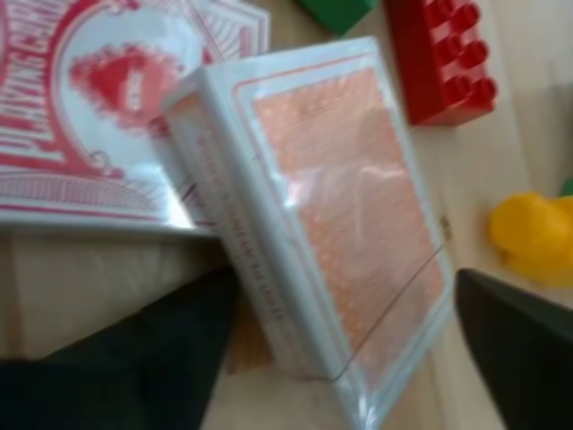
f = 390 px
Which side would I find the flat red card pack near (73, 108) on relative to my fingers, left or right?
left
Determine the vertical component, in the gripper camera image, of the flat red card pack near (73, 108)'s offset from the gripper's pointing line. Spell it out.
up: five centimetres
